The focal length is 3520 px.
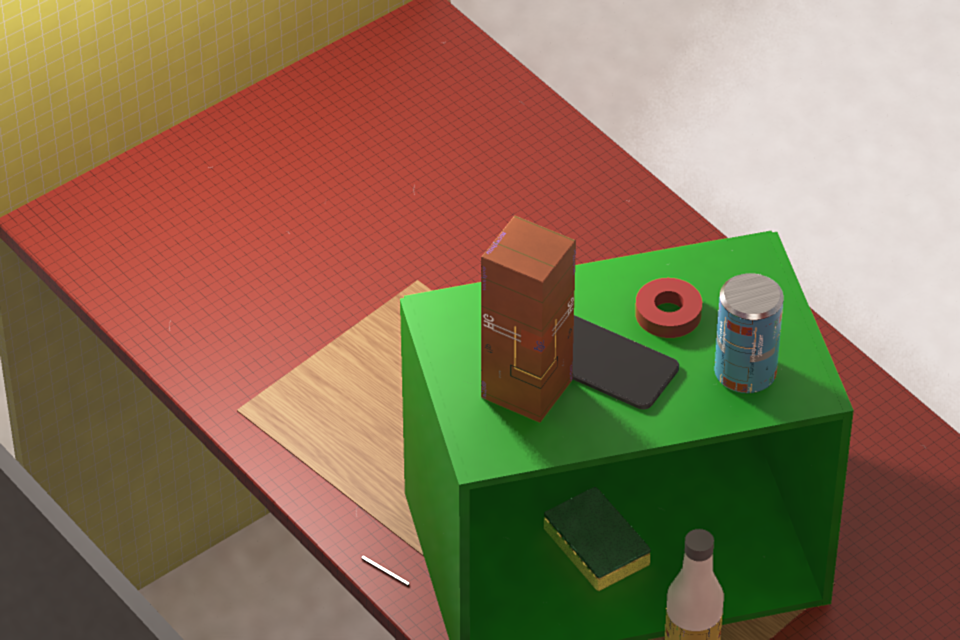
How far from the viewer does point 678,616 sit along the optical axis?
12.337ft

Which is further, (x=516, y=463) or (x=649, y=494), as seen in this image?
(x=649, y=494)

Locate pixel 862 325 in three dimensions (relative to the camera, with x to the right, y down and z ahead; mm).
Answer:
(585, 8, 5384)

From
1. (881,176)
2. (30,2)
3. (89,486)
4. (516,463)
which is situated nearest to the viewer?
(516,463)

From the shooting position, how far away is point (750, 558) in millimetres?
3970

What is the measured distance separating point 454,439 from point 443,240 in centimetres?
69.4

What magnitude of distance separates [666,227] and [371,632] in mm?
925

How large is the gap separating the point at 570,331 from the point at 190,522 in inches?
57.71

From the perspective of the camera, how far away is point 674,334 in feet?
12.366

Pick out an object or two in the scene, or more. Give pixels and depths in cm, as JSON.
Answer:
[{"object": "phone", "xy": [619, 365], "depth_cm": 373.5}]

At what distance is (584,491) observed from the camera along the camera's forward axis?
4038 mm

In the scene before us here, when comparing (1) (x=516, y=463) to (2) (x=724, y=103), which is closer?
(1) (x=516, y=463)

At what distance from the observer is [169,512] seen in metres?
4.966

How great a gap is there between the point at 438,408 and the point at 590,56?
2.171 meters

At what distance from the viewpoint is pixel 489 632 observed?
12.789 feet

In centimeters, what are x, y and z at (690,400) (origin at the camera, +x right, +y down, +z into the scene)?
(22.2, 8.5, 371.2)

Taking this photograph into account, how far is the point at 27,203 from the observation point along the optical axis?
437.5 centimetres

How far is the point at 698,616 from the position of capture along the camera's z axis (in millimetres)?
3750
